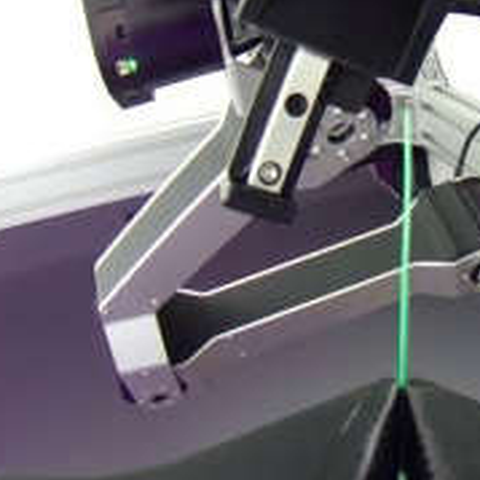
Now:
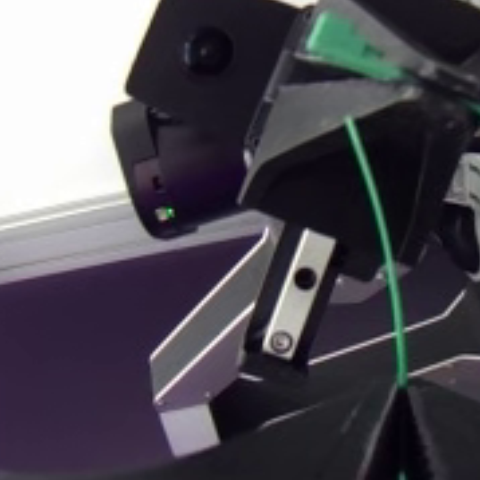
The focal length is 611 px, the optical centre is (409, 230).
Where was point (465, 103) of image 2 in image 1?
moved
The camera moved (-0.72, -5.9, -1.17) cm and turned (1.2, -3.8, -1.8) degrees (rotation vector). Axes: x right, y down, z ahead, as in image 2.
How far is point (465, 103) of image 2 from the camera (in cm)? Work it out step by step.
Match in image 1: it moved, so can't triangulate
Depth ≈ 8.3 cm
